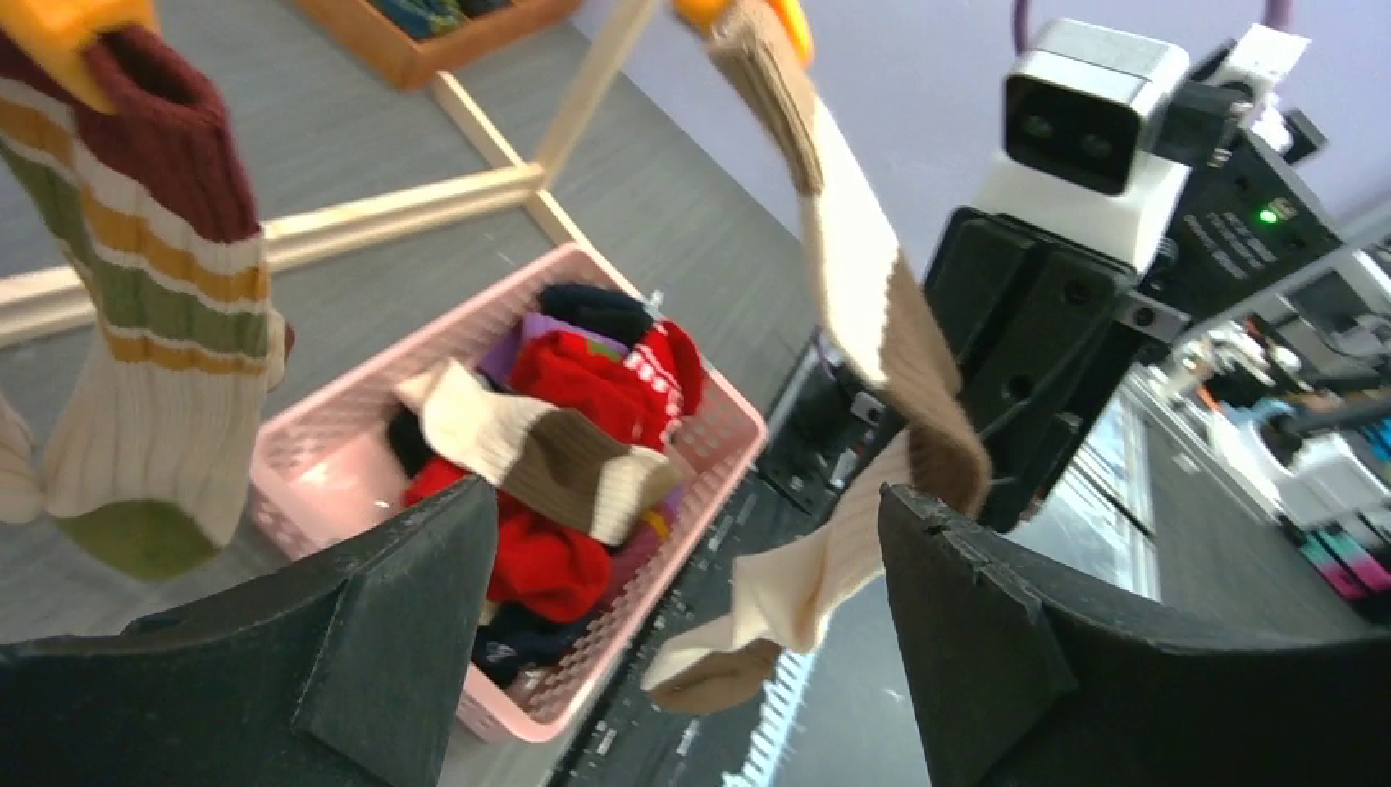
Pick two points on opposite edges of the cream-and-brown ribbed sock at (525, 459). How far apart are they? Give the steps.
Physical size ~ 5.6 cm
Edge pixels: (509, 492), (553, 406)
Size in the image = sqrt((553 - 509)**2 + (492 - 406)**2) = 97 px
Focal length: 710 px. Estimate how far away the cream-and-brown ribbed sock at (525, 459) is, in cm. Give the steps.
Distance = focal length * physical size / size in the image = 710 * 5.6 / 97 = 41.0 cm
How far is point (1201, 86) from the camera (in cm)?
19.2
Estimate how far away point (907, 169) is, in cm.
83.4
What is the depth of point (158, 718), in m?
0.056
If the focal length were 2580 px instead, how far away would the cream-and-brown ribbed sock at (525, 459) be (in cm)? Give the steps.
Distance = focal length * physical size / size in the image = 2580 * 5.6 / 97 = 148.9 cm
